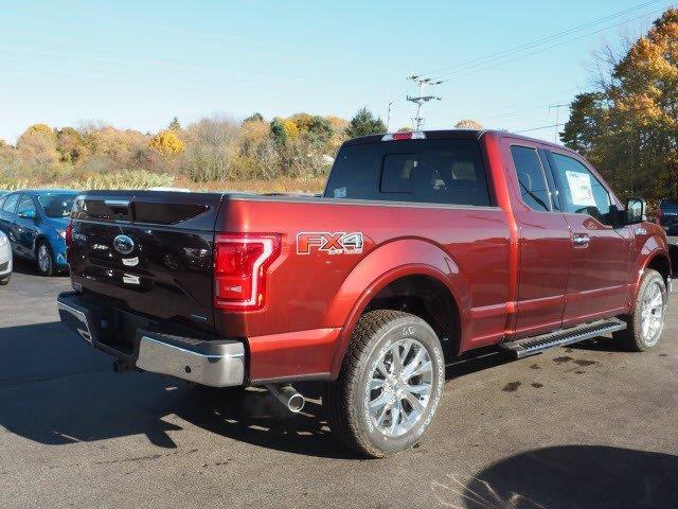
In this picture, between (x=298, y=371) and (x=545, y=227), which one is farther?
(x=545, y=227)

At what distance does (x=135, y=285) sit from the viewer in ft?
11.7

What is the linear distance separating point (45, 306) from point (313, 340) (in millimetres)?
5819

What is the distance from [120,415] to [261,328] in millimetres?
1755

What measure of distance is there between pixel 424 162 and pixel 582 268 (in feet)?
5.03

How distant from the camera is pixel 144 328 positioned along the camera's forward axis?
3.38m

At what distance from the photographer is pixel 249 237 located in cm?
298

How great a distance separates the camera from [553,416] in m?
4.38

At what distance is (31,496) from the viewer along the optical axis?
311 centimetres

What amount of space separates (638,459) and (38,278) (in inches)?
377

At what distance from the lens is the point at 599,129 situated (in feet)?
104

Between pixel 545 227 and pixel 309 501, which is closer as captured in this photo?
pixel 309 501

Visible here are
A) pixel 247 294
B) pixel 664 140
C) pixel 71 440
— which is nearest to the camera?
pixel 247 294

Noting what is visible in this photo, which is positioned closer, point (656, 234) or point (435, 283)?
point (435, 283)

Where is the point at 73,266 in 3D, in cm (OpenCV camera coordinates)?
(-177, 8, 423)

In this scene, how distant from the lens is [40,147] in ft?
202

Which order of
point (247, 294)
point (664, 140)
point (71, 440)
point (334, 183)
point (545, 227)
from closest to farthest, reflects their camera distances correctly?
point (247, 294) → point (71, 440) → point (545, 227) → point (334, 183) → point (664, 140)

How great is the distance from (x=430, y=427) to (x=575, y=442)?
891 mm

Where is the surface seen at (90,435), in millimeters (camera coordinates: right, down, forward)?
(-1529, 1111, 3904)

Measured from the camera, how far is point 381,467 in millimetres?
3549

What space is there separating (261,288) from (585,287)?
10.5 feet

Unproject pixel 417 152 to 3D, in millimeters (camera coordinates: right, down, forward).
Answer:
(618, -801, 4973)

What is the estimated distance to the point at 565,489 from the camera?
3.30m
